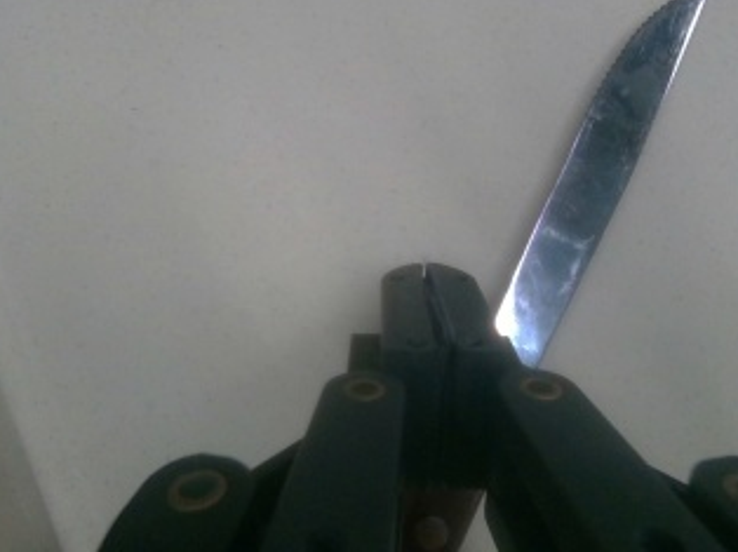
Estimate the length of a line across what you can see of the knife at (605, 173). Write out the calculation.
True size ~ 1.5 cm
Edges: (569, 156), (627, 183)
Size in pixels = sqrt((627 - 569)**2 + (183 - 156)**2) = 64 px
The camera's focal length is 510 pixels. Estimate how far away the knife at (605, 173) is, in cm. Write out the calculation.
Depth = focal length * true size / size in pixels = 510 * 1.5 / 64 = 12.0 cm
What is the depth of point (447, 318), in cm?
8.2
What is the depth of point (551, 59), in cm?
12.9
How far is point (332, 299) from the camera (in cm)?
11.7
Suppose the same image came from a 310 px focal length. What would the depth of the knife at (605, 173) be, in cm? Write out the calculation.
Depth = focal length * true size / size in pixels = 310 * 1.5 / 64 = 7.3 cm
